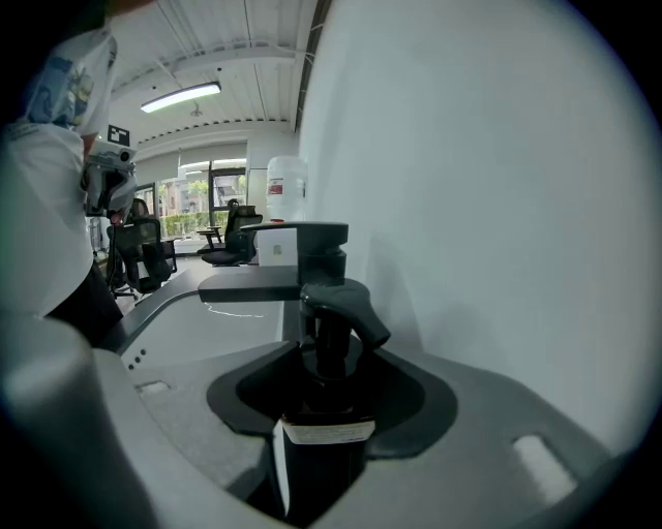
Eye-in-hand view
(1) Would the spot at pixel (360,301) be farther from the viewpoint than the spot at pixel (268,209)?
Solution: No.
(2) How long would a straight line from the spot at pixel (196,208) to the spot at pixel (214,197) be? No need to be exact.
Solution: 59 cm.
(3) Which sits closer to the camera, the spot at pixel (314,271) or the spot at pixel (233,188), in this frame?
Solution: The spot at pixel (314,271).
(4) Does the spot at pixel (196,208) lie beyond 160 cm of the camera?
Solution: Yes.
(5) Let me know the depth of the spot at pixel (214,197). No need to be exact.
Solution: 296 cm.
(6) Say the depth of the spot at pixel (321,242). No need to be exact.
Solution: 15 cm.
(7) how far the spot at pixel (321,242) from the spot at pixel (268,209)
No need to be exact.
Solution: 103 cm.
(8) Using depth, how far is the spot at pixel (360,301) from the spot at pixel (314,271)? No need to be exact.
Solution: 7 cm.
